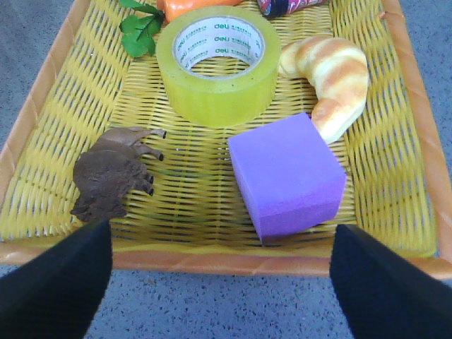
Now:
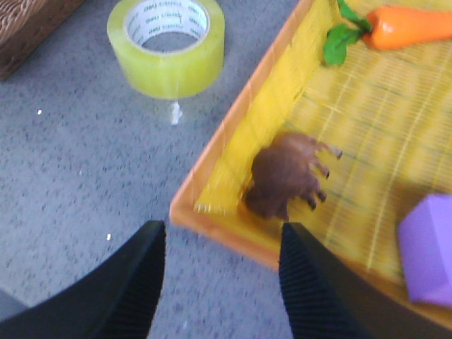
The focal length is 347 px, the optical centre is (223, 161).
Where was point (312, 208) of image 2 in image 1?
[150, 193]
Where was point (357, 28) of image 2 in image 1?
[149, 15]
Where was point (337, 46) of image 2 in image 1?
[138, 37]
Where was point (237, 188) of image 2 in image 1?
[64, 204]
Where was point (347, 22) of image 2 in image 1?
[139, 14]
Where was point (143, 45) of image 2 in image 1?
out of view
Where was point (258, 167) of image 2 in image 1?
[77, 175]
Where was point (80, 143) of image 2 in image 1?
out of view
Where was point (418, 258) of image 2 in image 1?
[246, 195]
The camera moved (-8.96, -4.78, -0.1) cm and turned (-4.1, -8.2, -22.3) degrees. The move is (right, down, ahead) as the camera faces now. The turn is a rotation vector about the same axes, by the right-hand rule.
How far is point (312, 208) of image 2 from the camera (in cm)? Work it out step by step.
Same point in image 1: (150, 193)
Lens distortion: small
Without the rotation = (150, 193) rotated by (4.1, 8.2, 22.3) degrees = (198, 148)
Parallax in x = 198 - 312 = -114 px
Pixels from centre = 198 - 223 = -25 px
Depth = (focal length × move right - pixels from centre × move ahead) / parallax = (347 × (-8.96) - (-25) × (-0.1)) / (-114) = (-3109.12 - 2.5) / (-114) = -3111.62 / (-114) = 27.3 cm
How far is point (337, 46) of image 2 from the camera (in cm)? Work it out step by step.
Same point in image 1: (138, 37)
Lens distortion: small
Without the rotation = (138, 37) rotated by (4.1, 8.2, 22.3) degrees = (245, -3)
Parallax in x = 245 - 337 = -92 px
Pixels from centre = 245 - 223 = 22 px
Depth = (focal length × move right - pixels from centre × move ahead) / parallax = (347 × (-8.96) - 22 × (-0.1)) / (-92) = (-3109.12 - (-2.2)) / (-92) = -3106.92 / (-92) = 33.8 cm
